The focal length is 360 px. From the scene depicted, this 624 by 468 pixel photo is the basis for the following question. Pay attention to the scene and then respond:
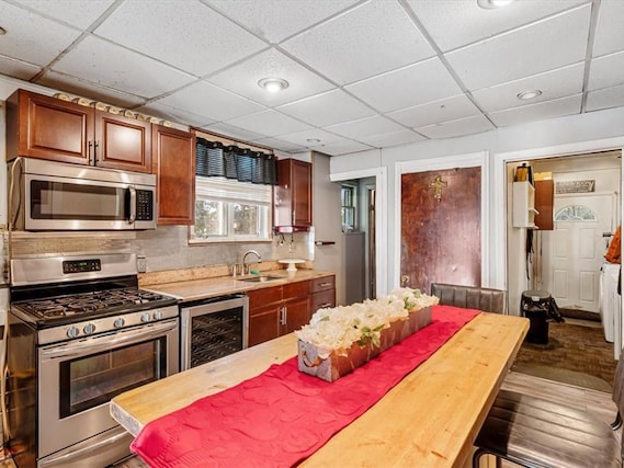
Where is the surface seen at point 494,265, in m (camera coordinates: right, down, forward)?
(1.82, 0.32, 3.64)

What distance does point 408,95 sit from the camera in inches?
105

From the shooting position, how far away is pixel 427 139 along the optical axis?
3.99 m

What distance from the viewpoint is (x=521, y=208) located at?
4.22 meters

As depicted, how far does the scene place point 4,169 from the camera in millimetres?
2270

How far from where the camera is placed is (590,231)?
5.69m

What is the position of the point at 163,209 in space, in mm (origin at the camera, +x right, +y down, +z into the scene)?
(-1213, -197, 2855)

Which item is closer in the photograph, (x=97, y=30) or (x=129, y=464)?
(x=97, y=30)

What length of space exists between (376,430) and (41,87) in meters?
2.97

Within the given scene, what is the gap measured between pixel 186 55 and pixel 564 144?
3214 mm

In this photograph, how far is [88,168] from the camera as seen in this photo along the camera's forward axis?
2.35 meters

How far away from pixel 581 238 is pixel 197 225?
5.83 meters

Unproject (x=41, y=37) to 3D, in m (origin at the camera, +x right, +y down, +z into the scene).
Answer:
(-1.42, -1.03, 1.80)

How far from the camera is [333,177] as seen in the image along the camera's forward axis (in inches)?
190

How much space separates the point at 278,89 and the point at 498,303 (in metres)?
2.28

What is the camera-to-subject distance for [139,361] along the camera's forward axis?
2.28 m

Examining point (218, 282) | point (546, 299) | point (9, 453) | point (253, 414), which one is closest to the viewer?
point (253, 414)

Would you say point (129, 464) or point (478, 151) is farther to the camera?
point (478, 151)

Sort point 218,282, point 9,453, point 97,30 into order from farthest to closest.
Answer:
point 218,282
point 9,453
point 97,30

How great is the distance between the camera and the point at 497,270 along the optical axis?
3.63 meters

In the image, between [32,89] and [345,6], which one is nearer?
[345,6]

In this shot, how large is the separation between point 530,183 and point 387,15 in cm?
364

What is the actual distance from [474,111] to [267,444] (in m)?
3.04
